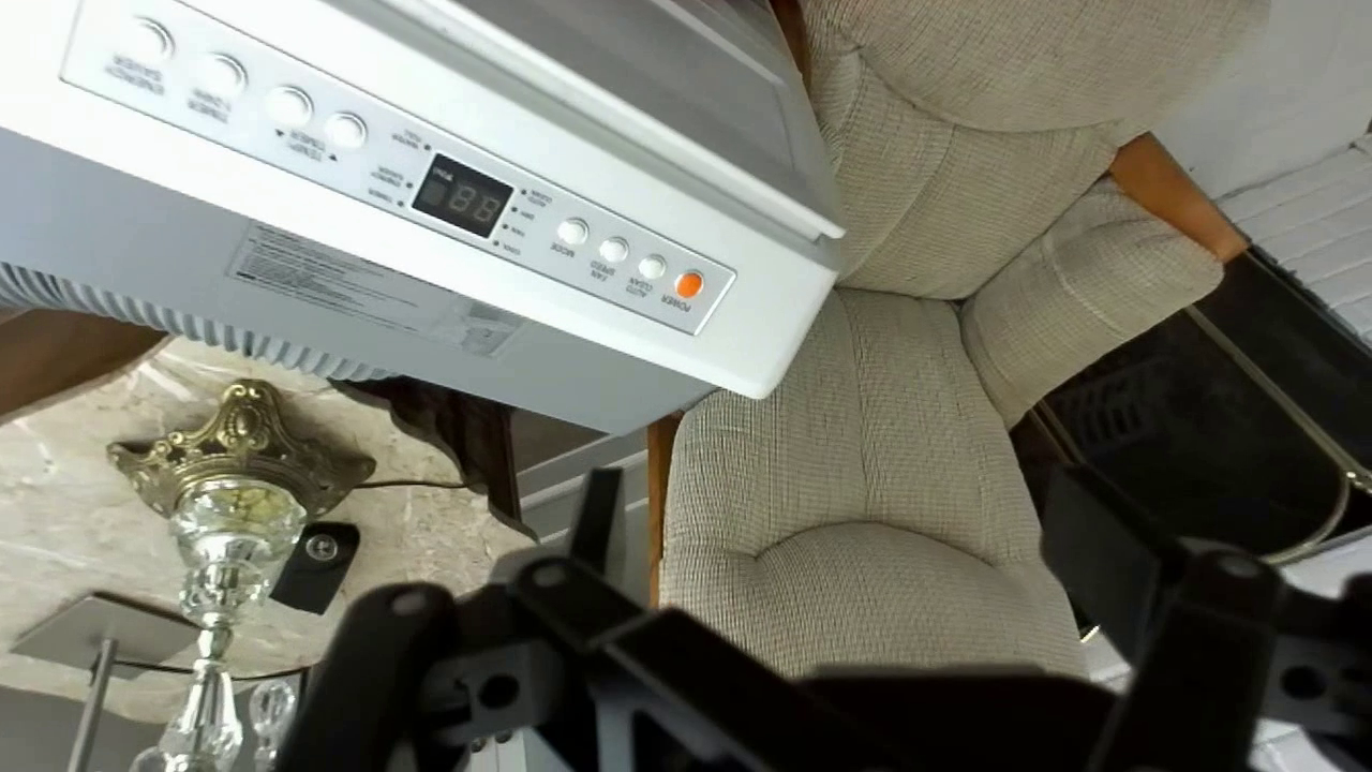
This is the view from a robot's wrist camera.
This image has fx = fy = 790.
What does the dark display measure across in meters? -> Just about 0.038 m.
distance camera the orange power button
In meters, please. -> 0.449 m or so.
